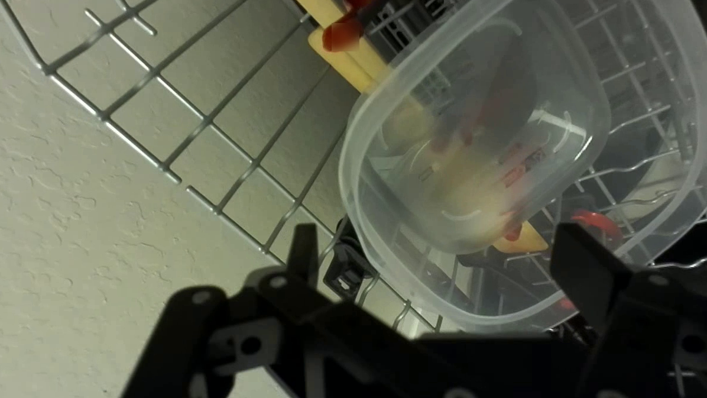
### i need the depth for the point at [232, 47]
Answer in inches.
16.7 inches

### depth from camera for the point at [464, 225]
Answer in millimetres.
281 millimetres

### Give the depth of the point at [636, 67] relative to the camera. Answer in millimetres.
295 millimetres

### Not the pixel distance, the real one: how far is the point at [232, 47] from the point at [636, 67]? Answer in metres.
0.342 metres

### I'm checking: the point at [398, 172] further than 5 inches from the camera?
Yep

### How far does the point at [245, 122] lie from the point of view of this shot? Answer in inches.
17.1 inches

